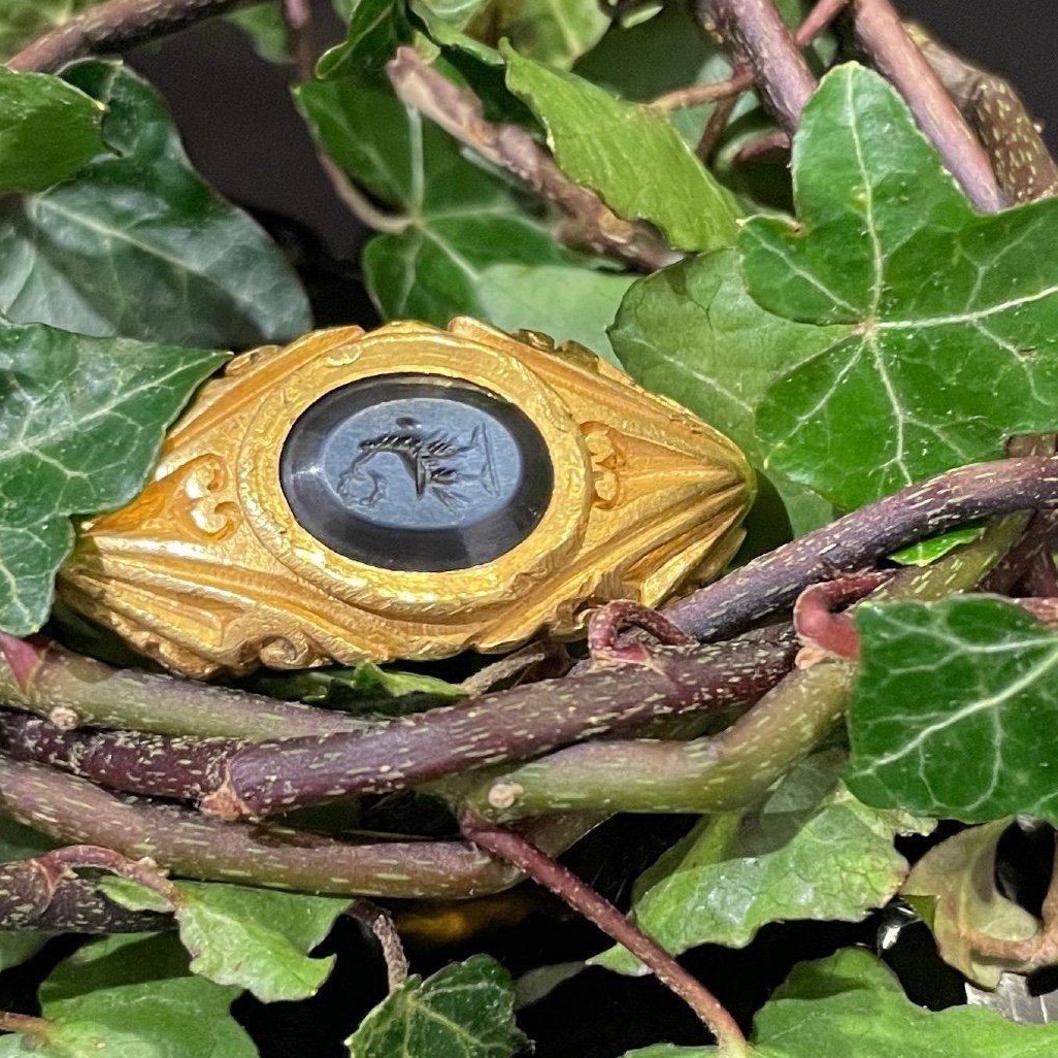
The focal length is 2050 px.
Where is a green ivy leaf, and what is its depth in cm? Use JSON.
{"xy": [6, 438], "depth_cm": 9.1}
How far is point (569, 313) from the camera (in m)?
0.12
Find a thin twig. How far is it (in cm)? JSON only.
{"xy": [410, 733], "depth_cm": 8.5}
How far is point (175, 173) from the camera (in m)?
0.11
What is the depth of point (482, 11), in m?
0.12
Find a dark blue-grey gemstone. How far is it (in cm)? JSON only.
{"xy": [417, 472], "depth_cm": 9.4}
